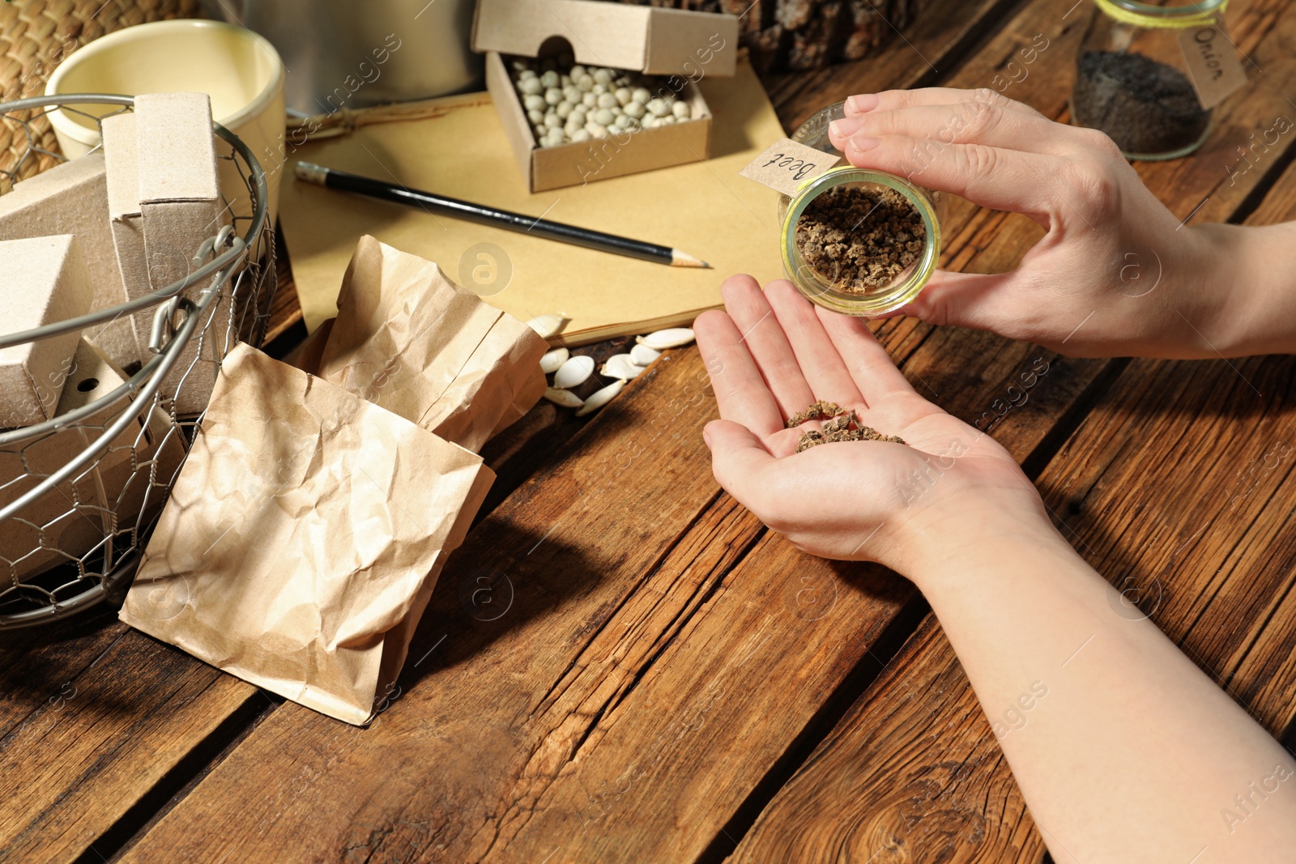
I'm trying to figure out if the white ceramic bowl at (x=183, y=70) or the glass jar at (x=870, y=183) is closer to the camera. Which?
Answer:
glass jar
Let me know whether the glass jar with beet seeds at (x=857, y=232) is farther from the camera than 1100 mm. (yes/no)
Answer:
No
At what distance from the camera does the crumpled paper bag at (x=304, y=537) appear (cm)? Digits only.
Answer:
44
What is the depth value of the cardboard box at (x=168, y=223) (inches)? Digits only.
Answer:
17
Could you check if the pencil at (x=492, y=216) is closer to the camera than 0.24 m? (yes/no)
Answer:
No
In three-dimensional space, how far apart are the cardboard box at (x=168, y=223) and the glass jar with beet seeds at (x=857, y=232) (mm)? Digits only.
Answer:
234
